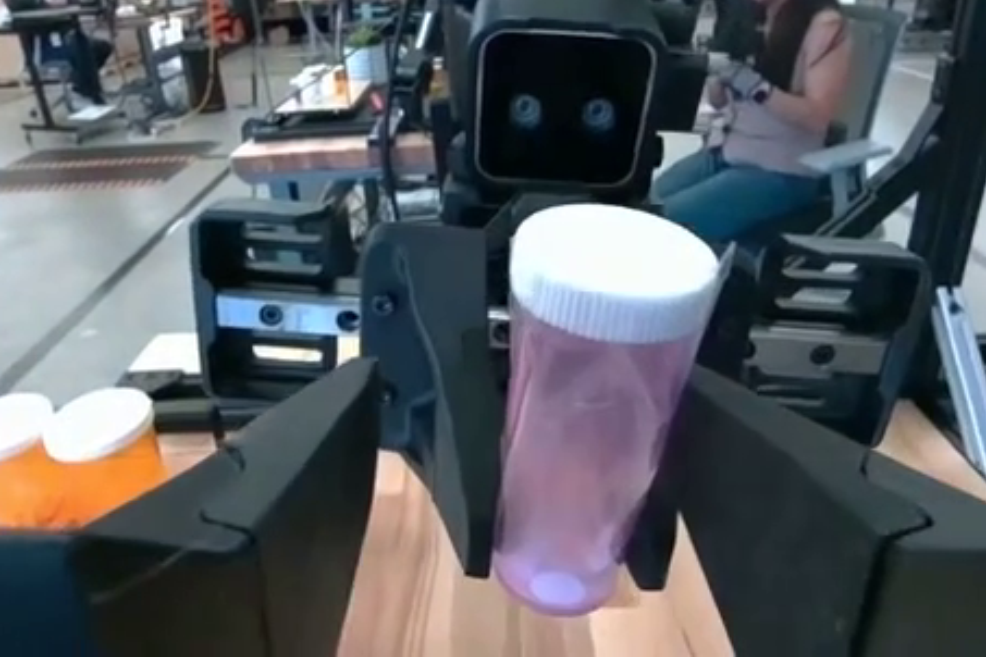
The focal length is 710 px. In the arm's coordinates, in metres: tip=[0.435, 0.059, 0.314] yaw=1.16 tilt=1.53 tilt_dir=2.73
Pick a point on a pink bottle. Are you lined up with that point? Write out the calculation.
Pink bottle: pixel (617, 275)
Spot straight below the gripper: (533, 393)
Error right in the image ≈ 0.009 m
Error up in the image ≈ -0.018 m (as if seen from straight overhead; perspective puts the point's pixel above the landing spot)
Image right, in the arm's axes = (cos(yaw), sin(yaw)) = (cos(1.16), sin(1.16)) = (0.399, 0.917)
Image up, in the arm's axes = (-sin(yaw), cos(yaw)) = (-0.917, 0.399)
Move = error right * image right + error up * image up = 0.009 * (0.399, 0.917) + (-0.018) * (-0.917, 0.399) = (0.020, 0.001) m
New position = tip + move = (0.435, 0.059) + (0.020, 0.001) = (0.455, 0.060) m
Distance to move = sqrt(0.020^2 + 0.001^2) = 0.02002 m
Lined up (within 0.02 m)? 0.02002 >= 0.02, so no
